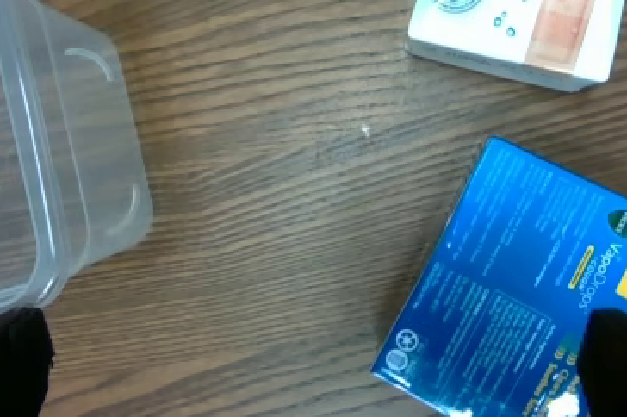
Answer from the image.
Query: Is the blue box at <555, 250> less than 0.09 m from the gripper's fingertips? Answer yes or no.
Result: no
